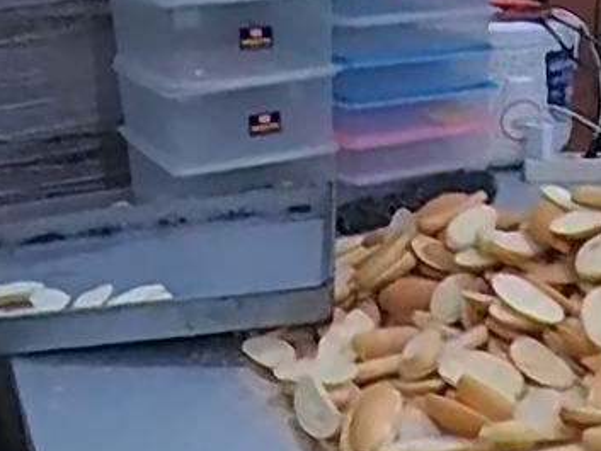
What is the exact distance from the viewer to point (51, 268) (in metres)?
1.278

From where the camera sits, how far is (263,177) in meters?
1.451

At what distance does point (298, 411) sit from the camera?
94.2cm

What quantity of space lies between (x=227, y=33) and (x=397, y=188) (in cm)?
36.3

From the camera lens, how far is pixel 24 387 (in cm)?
103.0

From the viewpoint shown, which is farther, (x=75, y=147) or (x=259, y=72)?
(x=75, y=147)

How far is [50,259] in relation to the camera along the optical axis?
1.292m

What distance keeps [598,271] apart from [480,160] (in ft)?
2.027

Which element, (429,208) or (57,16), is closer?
(429,208)

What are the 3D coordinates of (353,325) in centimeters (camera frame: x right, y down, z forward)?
(5.8, 11.0, 106.3)

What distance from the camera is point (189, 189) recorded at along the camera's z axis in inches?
55.70

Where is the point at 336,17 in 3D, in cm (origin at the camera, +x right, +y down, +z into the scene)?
(5.2, -30.5, 141.0)

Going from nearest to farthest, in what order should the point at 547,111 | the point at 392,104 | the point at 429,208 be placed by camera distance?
1. the point at 429,208
2. the point at 392,104
3. the point at 547,111

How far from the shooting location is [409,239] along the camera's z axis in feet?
3.704

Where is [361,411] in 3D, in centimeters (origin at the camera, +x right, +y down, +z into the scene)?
(5.6, 17.1, 89.3)

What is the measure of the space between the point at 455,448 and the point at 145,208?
72.0cm

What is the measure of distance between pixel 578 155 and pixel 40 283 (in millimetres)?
944

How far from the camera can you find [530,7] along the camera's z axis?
1.637 m

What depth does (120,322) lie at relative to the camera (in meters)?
1.101

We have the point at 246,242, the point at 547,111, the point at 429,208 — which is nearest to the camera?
the point at 429,208

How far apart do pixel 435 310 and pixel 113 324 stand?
0.365 meters

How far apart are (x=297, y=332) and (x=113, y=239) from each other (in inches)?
15.05
